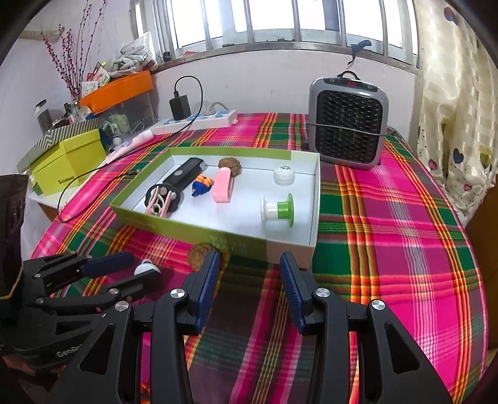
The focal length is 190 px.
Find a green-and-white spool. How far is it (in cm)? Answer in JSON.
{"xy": [272, 211], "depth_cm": 17.7}
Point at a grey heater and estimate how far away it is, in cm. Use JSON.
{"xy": [348, 111], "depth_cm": 20.2}
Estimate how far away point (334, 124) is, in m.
0.223
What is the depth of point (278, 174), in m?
0.230
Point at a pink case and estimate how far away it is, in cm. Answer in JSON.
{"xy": [222, 190], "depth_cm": 21.5}
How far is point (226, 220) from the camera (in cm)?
20.7
